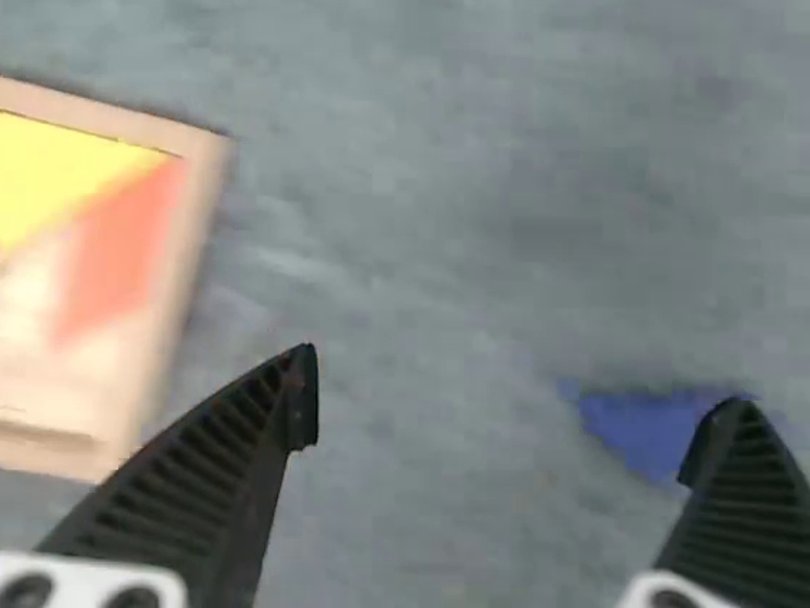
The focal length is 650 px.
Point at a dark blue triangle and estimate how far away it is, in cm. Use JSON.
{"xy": [640, 424], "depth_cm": 23.1}
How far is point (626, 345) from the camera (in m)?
0.236
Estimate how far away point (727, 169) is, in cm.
23.7
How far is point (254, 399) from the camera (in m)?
0.110
